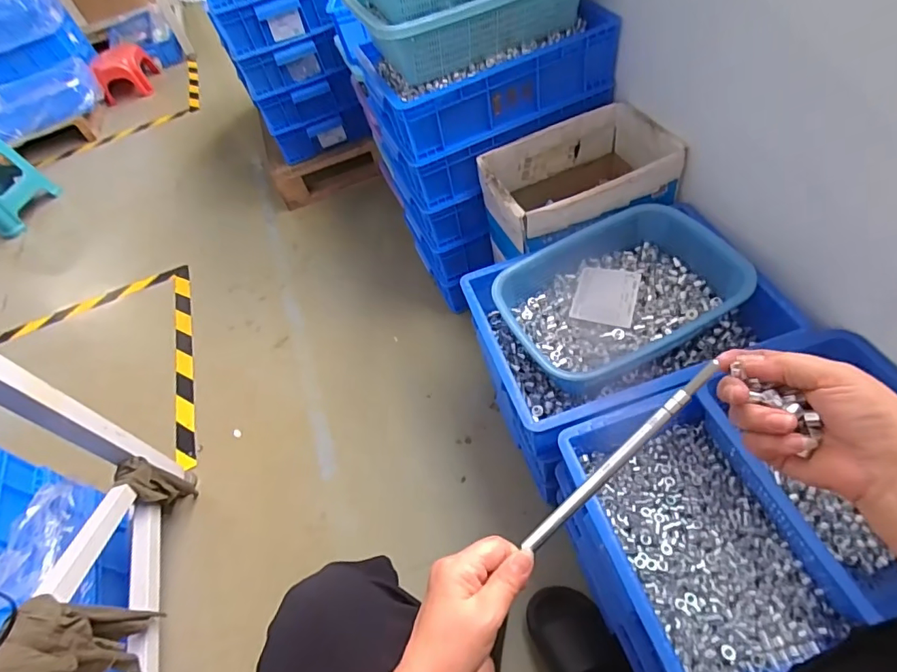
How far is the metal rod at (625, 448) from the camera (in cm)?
36.2
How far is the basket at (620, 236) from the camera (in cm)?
74.7
